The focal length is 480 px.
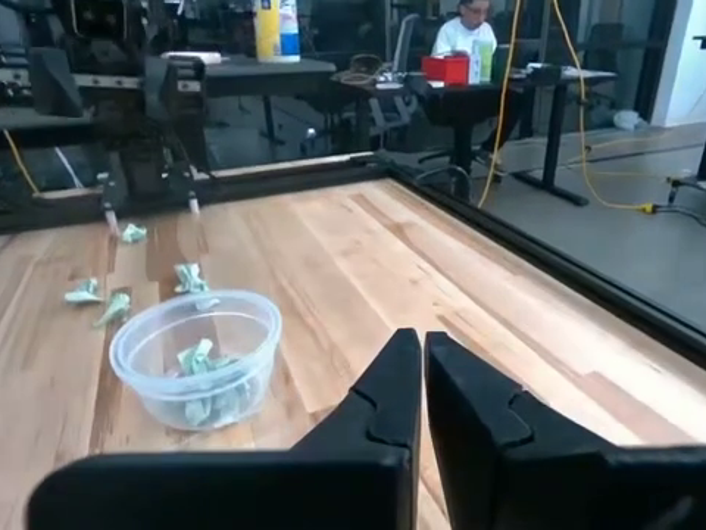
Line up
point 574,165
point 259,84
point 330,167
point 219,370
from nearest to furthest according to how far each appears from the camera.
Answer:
point 219,370
point 330,167
point 259,84
point 574,165

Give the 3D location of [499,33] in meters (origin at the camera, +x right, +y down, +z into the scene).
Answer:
(0.968, -1.530, 3.087)

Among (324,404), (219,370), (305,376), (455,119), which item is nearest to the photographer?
(219,370)

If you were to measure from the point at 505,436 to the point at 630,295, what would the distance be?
417 mm

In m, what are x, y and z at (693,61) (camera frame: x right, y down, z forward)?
(3.128, -1.873, 4.167)

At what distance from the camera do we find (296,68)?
1.254m

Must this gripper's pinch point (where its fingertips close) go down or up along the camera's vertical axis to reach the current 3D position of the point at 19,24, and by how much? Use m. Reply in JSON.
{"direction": "up", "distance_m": 0.223}

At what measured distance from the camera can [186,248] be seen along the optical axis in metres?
0.568

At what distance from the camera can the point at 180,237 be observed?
595 mm

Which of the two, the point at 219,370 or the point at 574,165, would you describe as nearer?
the point at 219,370

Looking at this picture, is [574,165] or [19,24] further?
[574,165]

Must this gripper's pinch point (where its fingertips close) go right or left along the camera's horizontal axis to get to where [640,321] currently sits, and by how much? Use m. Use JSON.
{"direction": "right", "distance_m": 0.226}

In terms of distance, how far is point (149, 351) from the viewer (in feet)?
1.088

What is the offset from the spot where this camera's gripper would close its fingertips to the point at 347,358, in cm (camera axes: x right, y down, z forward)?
(-2.0, 5.3, 26.0)

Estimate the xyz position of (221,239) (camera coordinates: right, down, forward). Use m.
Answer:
(-0.158, -0.031, 0.587)

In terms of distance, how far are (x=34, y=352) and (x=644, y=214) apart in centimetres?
333.5

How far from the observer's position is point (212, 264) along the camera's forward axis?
20.66 inches

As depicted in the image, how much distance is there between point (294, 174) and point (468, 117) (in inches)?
90.36

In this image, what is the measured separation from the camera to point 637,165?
381.3 cm

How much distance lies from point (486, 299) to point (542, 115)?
3805mm

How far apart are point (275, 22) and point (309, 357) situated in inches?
43.01

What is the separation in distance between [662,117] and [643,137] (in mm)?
291

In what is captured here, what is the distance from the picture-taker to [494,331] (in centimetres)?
38.9

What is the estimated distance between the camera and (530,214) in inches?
117.16

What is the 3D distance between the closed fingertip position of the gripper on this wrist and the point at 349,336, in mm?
289

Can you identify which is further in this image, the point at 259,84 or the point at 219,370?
the point at 259,84

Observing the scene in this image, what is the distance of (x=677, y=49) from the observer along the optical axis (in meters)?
4.148
